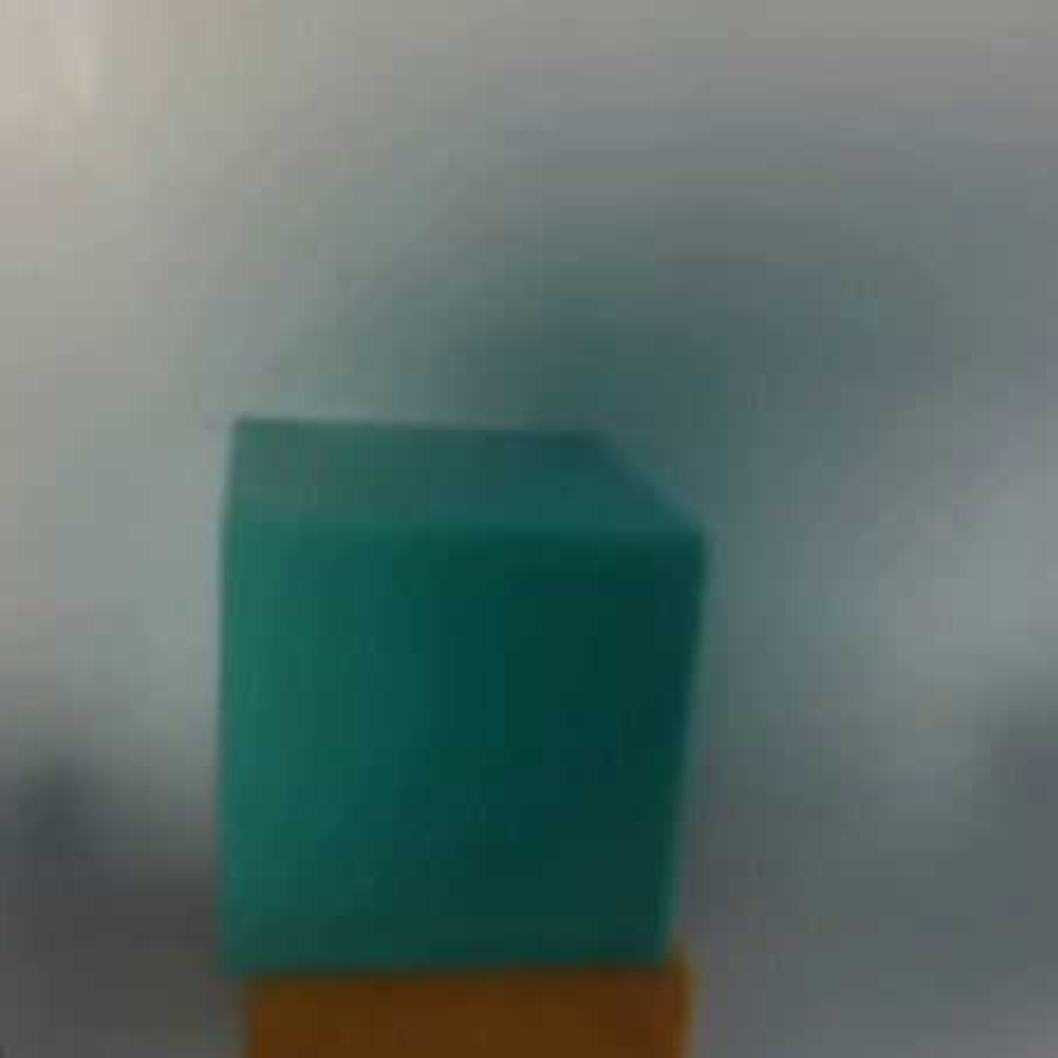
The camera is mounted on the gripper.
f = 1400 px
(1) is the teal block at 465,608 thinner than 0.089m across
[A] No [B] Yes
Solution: [B]
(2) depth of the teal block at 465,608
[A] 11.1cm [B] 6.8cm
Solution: [A]
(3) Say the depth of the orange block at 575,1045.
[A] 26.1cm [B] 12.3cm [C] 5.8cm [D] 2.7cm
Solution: [B]
